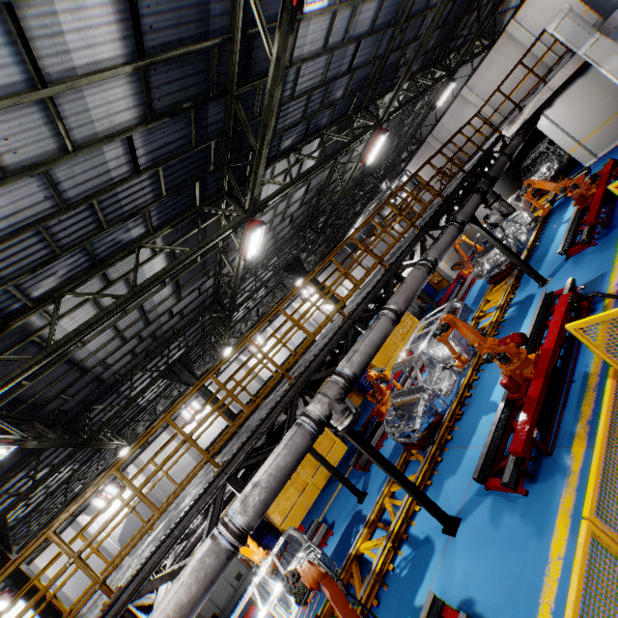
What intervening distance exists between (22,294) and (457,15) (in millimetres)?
19506

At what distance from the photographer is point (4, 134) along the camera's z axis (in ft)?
12.9

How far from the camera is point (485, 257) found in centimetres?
1327

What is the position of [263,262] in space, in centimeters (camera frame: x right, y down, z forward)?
(-254, -259, 1711)

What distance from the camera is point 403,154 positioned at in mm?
28109

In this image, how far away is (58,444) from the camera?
9430 mm

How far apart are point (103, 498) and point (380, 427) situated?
76.7ft

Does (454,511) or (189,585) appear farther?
(454,511)

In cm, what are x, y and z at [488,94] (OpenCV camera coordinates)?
(1263, -1514, 2178)

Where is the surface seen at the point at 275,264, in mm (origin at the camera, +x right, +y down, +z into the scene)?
(-2190, -2952, 20312)

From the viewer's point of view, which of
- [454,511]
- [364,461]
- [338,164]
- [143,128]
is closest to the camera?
[143,128]

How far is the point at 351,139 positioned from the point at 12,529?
24289 mm

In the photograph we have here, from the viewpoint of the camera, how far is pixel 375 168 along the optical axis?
76.3 ft

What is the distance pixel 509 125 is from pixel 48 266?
16.3 metres

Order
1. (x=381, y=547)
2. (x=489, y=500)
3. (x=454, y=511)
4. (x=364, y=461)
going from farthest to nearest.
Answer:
1. (x=364, y=461)
2. (x=381, y=547)
3. (x=454, y=511)
4. (x=489, y=500)

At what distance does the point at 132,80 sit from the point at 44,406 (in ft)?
31.7

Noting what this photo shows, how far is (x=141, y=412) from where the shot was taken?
786 inches

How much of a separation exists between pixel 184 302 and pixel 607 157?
1911 cm

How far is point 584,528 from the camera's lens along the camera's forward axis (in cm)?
288

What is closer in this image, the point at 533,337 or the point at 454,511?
the point at 454,511

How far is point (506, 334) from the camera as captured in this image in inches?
378

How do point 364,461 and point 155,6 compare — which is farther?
point 364,461

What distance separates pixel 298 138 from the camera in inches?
408
